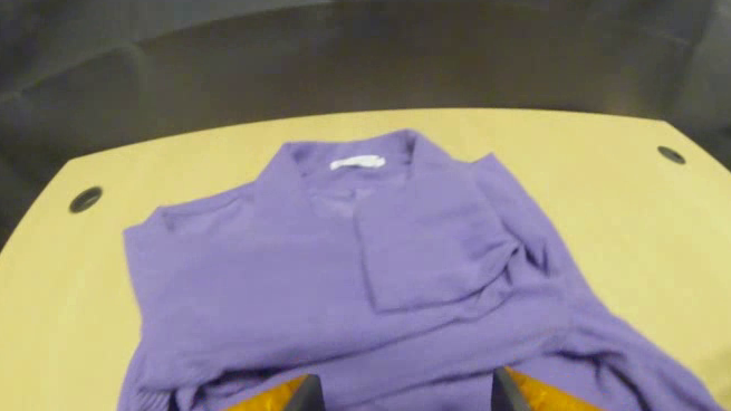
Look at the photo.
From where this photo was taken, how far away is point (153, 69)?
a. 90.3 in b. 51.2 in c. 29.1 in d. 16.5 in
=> d
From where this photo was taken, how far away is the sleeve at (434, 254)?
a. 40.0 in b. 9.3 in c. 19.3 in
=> b
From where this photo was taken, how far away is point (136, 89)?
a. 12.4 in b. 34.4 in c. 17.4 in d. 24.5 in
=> c
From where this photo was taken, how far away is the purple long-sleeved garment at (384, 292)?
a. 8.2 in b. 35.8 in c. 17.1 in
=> a
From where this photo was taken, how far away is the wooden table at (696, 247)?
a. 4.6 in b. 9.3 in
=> b
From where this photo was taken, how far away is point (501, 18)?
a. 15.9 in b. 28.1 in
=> a
